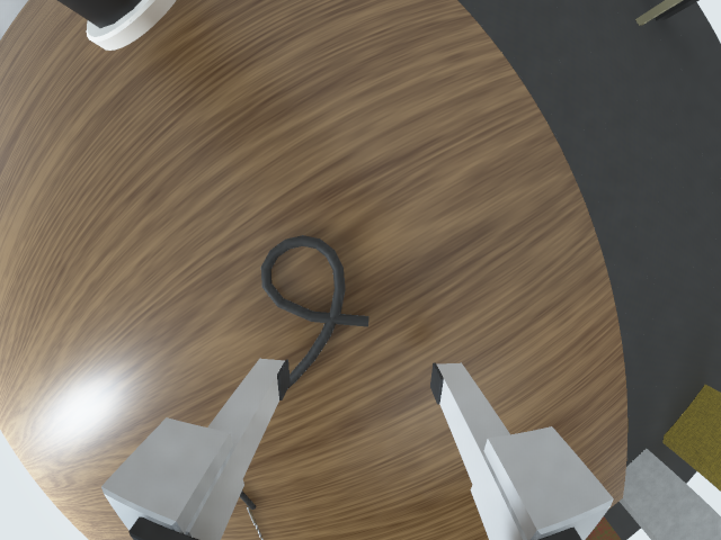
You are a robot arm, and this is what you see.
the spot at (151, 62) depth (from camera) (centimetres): 12.8
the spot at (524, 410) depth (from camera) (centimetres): 16.2
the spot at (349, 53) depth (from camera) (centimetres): 13.1
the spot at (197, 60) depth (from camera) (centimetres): 13.0
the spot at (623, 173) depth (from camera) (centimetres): 88.1
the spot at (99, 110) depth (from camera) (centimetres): 13.2
